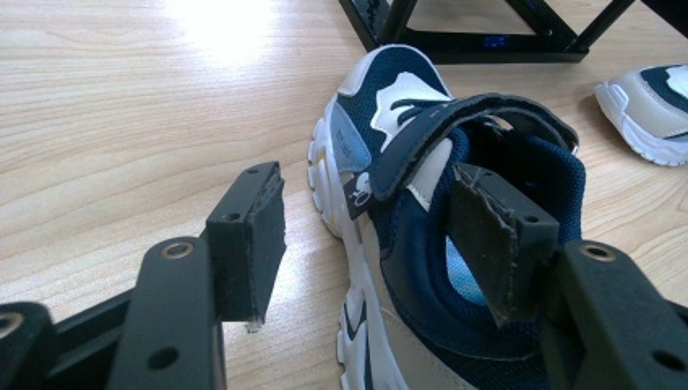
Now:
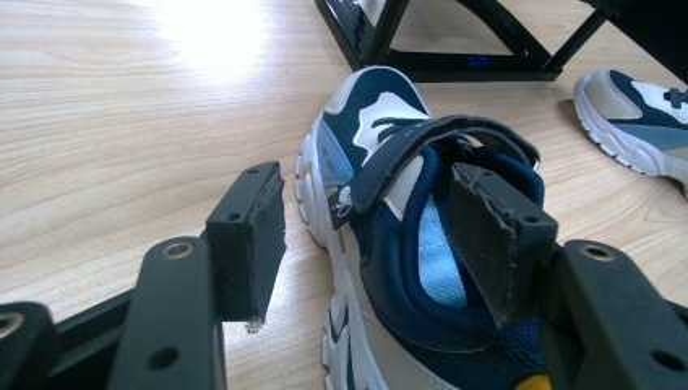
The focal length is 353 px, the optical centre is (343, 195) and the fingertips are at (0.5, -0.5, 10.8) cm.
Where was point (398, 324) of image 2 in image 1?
[424, 324]
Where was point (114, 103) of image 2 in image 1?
[118, 85]
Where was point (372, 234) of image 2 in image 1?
[394, 225]
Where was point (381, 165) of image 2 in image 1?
[402, 150]
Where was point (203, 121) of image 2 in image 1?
[211, 104]
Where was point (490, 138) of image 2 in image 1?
[524, 120]
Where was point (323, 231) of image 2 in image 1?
[338, 221]
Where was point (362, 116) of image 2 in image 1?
[380, 97]
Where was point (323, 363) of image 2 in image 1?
[339, 360]
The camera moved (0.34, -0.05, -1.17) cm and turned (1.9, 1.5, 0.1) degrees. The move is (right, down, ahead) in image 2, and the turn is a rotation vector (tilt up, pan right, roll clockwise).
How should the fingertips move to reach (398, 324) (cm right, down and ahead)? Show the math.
In image 1: (424, 324)
Lens distortion: small
Without the rotation = (424, 324) rotated by (-1.9, -1.5, -0.1) degrees = (416, 337)
Shift in x = 416 - 398 = 18 px
Pixels from centre = 416 - 343 = 73 px
Depth = (focal length × move right - pixels from centre × move ahead) / shift = (353 × 0.34 - 73 × (-1.17)) / 18 = (120.02 - (-85.41)) / 18 = 205.43 / 18 = 11.4 cm
Right of the camera = (x - centre x) × depth / focal length = (398 - 343) × 11.4 / 353 = 1.8 cm
Down from the camera = (y - centre y) × depth / focal length = (324 - 195) × 11.4 / 353 = 4.2 cm
Offset = (right, down, depth) - fingertips = (1.8, 4.2, 11.4) - (0.5, -0.5, 10.8) = (1.3, 4.7, 0.6) cm
Would closing now pinch that exact spot? no
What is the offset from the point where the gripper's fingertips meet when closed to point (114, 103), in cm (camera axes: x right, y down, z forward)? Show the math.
In image 1: (118, 85)
Lens distortion: small
Without the rotation = (118, 85) rotated by (-1.9, -1.5, -0.1) degrees = (107, 96)
Shift in x = 107 - 114 = -7 px, too small to triangulate
Estimated depth ≈ 21.1 cm
Right of the camera ≈ -13.9 cm
Down from the camera ≈ -5.6 cm
Offset = (right, down, depth) - fingertips = (-13.9, -5.6, 21.1) - (0.5, -0.5, 10.8) = (-14.4, -5.1, 10.3) cm
Would closing now pinch that exact spot? no
